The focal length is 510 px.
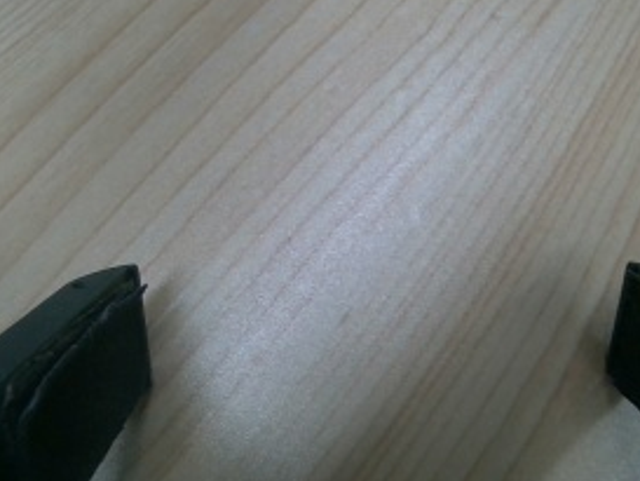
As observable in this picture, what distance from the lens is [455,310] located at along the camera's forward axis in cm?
10.1

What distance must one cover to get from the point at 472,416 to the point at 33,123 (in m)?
0.113

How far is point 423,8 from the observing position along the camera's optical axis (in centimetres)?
12.2

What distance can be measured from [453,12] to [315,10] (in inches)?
1.29

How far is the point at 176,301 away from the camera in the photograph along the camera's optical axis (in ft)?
0.339

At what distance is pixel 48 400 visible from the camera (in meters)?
0.060

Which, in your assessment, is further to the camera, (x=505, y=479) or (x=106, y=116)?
(x=106, y=116)

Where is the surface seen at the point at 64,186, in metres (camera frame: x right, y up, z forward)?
(-0.055, 0.012, 0.111)

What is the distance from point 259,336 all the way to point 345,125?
1.96 inches

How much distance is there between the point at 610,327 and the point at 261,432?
72mm

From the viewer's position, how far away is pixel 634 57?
11.7 cm

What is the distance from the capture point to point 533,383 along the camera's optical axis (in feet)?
0.318

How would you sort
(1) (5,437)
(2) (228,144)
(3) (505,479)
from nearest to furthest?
(1) (5,437) → (3) (505,479) → (2) (228,144)

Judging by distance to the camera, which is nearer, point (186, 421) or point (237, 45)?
point (186, 421)

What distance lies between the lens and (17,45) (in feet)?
0.398

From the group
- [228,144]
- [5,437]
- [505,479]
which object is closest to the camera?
[5,437]

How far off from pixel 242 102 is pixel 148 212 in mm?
32

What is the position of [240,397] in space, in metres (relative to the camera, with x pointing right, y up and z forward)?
(-0.015, -0.030, 0.098)

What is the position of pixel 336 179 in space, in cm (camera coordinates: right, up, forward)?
(0.4, 1.3, 11.0)

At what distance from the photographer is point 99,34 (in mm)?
122

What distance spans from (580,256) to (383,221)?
41 mm

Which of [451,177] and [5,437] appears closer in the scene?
[5,437]

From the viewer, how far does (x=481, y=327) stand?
100 millimetres
